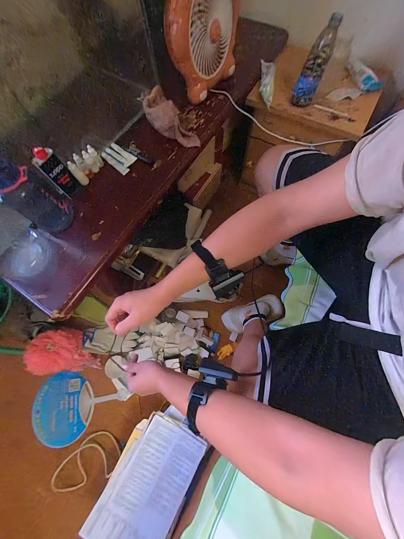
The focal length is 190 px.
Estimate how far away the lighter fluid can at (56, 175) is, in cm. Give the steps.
Opposite edges: (33, 148), (76, 191)
Physical size: about 15.2 cm
Apparent size = sqrt((76 - 33)^2 + (191 - 148)^2) = 61 px
Distance = focal length * physical size / apparent size = 190 * 15.2 / 61 = 47.3 cm
